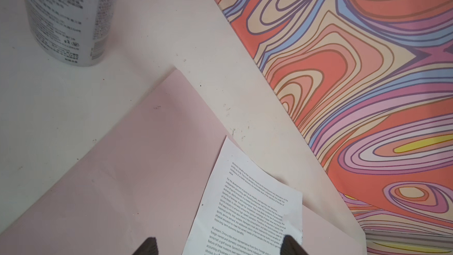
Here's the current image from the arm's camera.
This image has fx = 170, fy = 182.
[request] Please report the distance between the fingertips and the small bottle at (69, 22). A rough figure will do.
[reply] roughly 18 cm
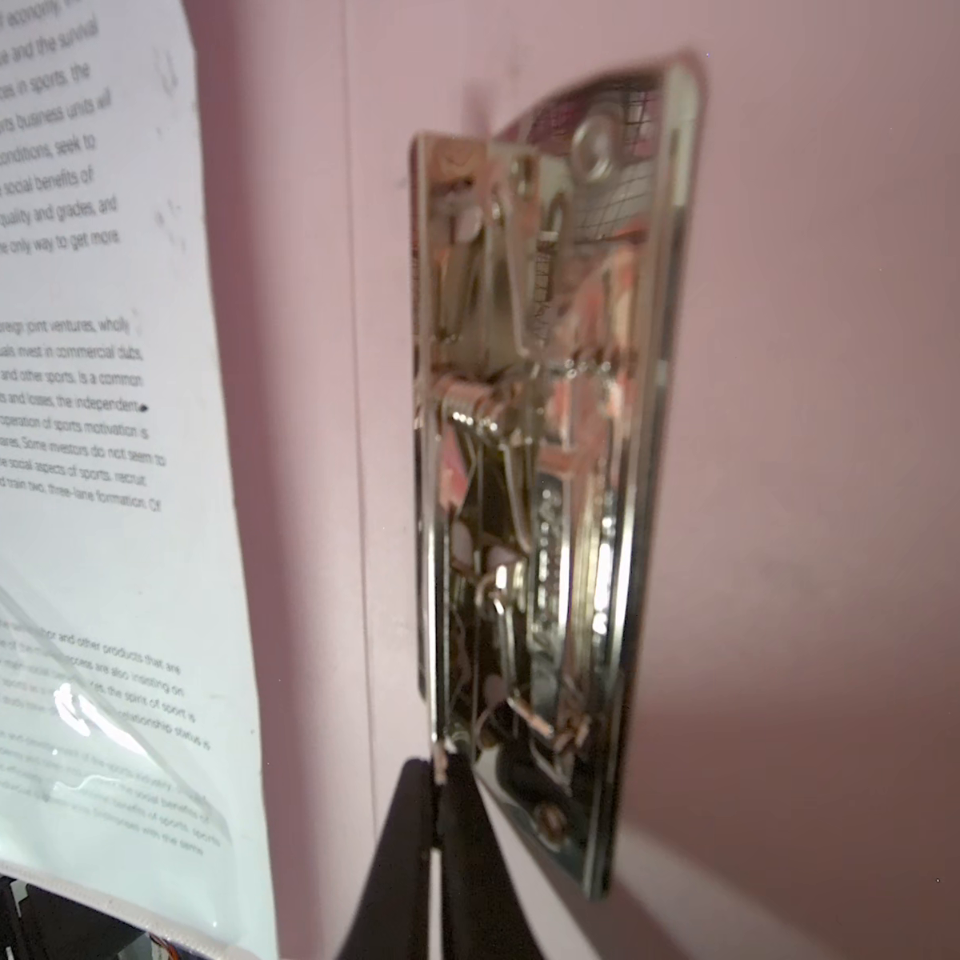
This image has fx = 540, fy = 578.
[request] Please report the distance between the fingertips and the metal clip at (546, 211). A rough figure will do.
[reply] roughly 9 cm
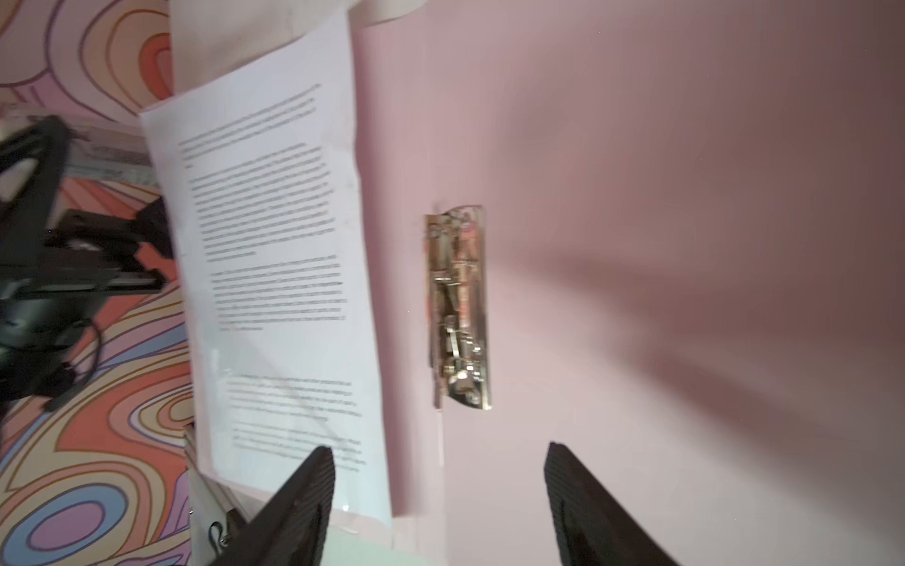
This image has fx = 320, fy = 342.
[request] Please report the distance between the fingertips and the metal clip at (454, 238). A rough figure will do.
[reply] roughly 10 cm
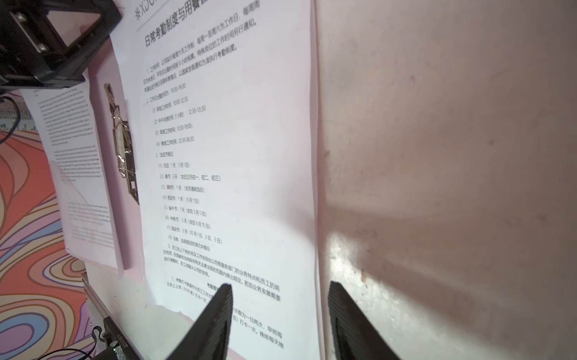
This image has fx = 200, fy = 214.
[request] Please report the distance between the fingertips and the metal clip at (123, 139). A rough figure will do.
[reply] roughly 24 cm
